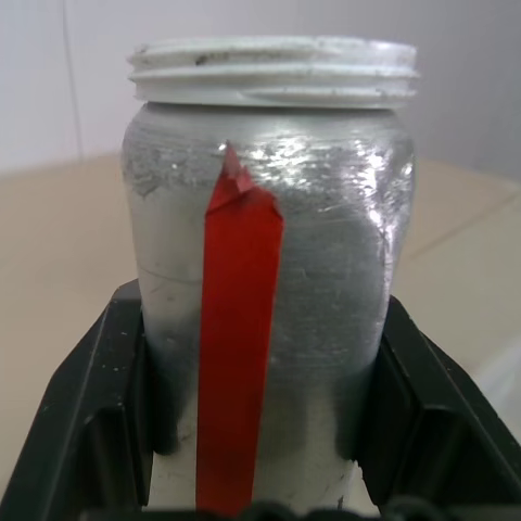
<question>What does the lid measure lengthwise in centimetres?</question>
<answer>3.9 centimetres</answer>
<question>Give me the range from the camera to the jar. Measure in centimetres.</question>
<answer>5.6 centimetres</answer>
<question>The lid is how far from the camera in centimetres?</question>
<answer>5.4 centimetres</answer>
